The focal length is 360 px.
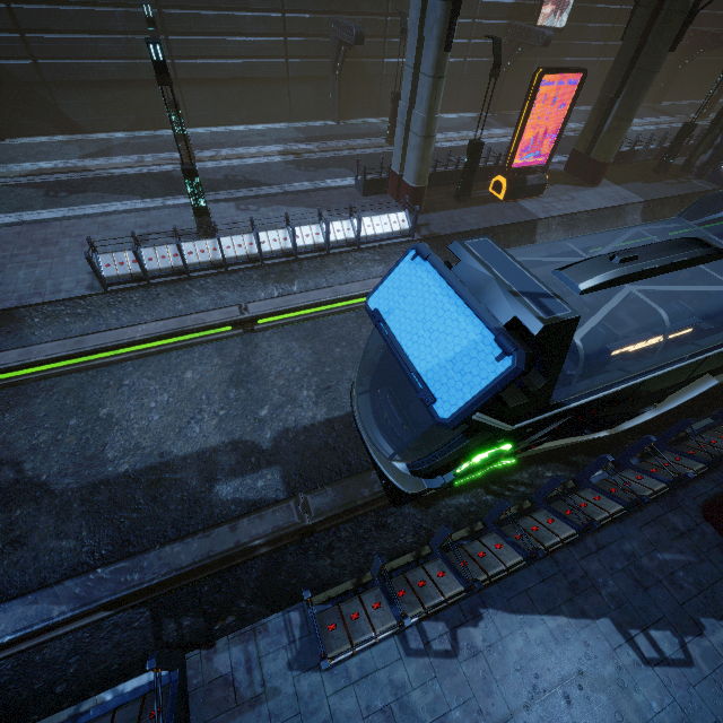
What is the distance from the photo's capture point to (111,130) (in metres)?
19.8

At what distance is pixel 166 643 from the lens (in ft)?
20.2

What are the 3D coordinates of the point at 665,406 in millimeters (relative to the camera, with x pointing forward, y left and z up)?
(7941, -6688, -980)

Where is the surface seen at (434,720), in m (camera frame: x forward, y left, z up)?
(5.33, -1.07, -5.29)

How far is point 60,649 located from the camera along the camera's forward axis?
20.8 feet

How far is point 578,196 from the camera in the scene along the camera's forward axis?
59.1 feet

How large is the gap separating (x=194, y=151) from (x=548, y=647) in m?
23.3

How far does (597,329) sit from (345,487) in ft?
18.7

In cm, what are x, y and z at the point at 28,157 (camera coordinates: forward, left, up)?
(1711, 1575, 965)

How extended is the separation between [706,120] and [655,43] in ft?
74.2

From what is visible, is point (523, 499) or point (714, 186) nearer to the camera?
point (523, 499)

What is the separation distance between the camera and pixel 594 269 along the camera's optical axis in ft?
17.8

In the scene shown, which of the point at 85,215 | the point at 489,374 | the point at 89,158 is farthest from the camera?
the point at 89,158

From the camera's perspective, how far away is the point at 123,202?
48.6ft

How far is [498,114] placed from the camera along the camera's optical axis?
26766 mm

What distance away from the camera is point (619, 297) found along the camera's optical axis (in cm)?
532

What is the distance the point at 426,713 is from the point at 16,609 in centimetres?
698

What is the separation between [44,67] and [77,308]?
15132 mm

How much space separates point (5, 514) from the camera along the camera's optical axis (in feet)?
25.7

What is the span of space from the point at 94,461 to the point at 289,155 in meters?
17.3

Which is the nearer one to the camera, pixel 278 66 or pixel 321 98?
pixel 278 66

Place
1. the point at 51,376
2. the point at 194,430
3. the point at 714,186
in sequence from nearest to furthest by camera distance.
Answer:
the point at 194,430 < the point at 51,376 < the point at 714,186

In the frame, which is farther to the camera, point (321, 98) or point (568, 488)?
point (321, 98)
